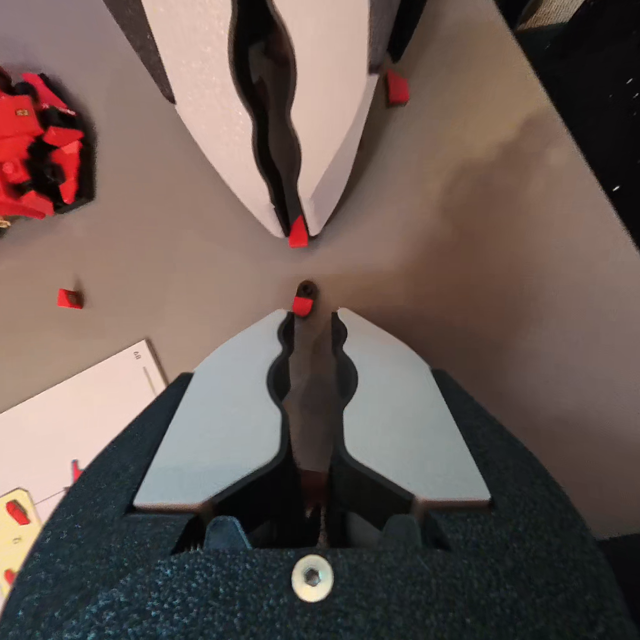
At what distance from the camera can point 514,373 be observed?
14.2 centimetres

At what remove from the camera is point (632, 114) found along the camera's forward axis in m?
0.182

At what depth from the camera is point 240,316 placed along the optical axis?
0.500 feet

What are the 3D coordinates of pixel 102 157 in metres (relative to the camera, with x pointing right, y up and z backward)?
(-0.101, 0.075, -0.164)

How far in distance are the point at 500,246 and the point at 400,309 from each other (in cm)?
4.9

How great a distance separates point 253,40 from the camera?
0.116m

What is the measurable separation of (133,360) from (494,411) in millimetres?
156

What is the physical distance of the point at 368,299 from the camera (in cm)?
14.9

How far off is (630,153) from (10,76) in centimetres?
30.3

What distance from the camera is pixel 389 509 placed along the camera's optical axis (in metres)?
0.066

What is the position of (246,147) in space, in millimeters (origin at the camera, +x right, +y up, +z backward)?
(-24, 57, -118)

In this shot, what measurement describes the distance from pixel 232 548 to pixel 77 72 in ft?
0.710

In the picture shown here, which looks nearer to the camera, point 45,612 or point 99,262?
point 45,612

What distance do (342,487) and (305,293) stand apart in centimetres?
9.0

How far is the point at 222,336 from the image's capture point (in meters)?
0.152

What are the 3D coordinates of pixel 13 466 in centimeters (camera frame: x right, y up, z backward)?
(-13.8, -6.6, -15.1)

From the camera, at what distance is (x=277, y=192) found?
129 mm

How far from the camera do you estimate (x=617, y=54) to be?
0.197m

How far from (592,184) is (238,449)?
0.558 feet
